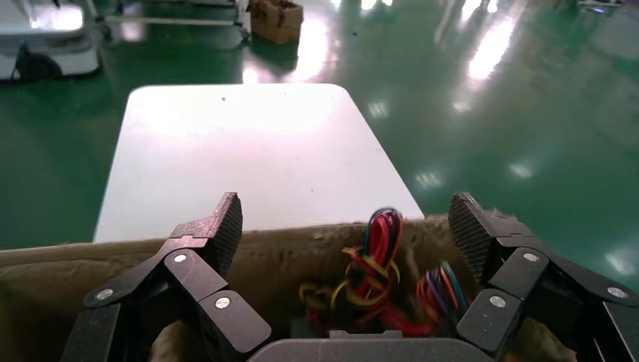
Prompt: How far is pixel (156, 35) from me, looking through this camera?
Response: Estimated at 253.6 centimetres.

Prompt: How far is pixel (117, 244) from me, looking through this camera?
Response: Estimated at 22.6 centimetres.

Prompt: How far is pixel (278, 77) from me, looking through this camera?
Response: Estimated at 231.3 centimetres.

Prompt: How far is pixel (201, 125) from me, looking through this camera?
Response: Estimated at 76.9 centimetres.

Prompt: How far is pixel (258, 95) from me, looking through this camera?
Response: Estimated at 89.3 centimetres.

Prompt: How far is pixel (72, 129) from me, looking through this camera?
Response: Estimated at 168.7 centimetres.

